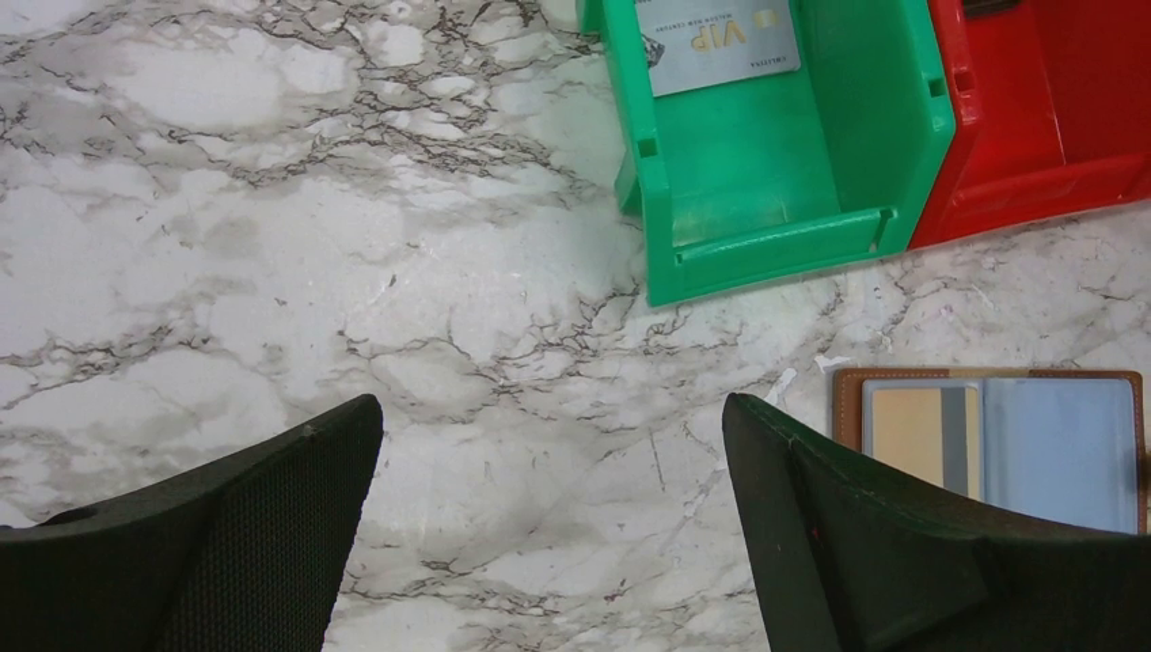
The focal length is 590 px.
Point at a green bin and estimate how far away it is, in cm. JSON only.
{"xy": [781, 166], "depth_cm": 29.1}
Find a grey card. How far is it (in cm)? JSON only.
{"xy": [721, 41], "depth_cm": 28.8}
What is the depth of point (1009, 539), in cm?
5.4
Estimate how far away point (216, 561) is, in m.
0.080
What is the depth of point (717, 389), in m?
0.292
